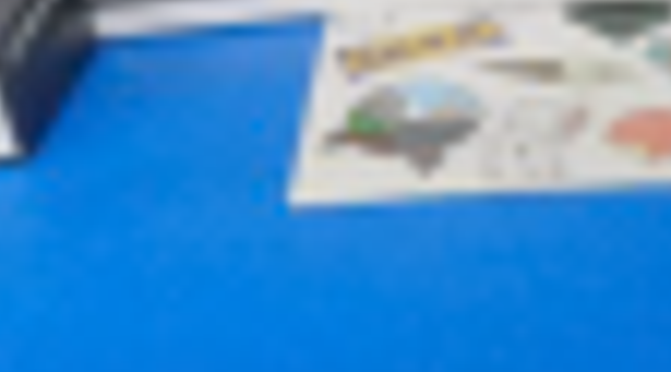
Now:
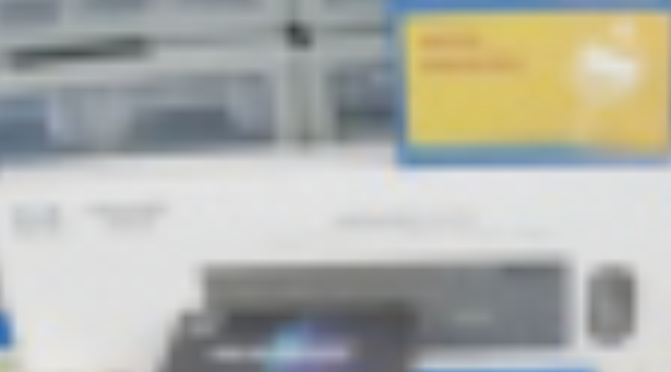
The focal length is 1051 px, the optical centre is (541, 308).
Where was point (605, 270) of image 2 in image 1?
out of view
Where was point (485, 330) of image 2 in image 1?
out of view
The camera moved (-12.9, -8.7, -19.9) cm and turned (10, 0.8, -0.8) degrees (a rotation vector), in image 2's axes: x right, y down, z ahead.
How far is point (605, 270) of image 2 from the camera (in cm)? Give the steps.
Match in image 1: out of view, so can't triangulate
Estimated depth: about 60.7 cm
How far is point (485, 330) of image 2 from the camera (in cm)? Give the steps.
Match in image 1: out of view, so can't triangulate
Estimated depth: about 62.8 cm
